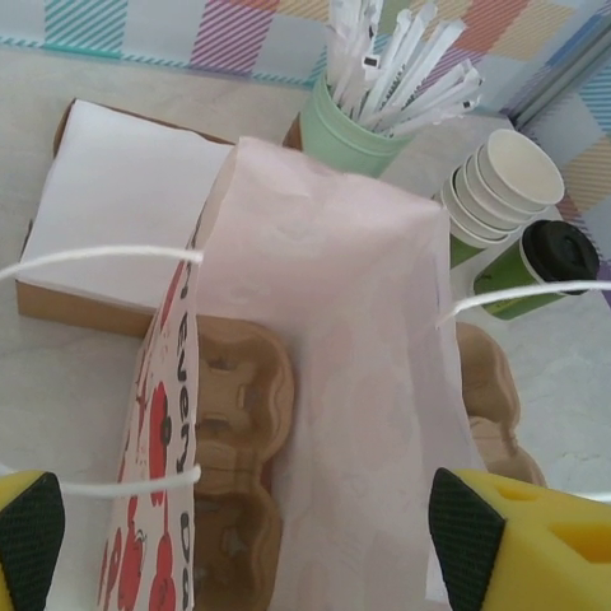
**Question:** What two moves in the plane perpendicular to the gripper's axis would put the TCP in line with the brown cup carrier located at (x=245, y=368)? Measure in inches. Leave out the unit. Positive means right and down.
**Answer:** (0.1, 5.8)

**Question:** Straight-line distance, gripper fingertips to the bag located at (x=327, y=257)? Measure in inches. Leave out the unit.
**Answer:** 8.5

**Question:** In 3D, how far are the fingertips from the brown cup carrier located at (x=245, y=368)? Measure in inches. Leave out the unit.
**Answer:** 12.1

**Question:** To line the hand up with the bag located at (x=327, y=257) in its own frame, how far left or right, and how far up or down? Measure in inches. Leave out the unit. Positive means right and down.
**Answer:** (2.0, 1.2)

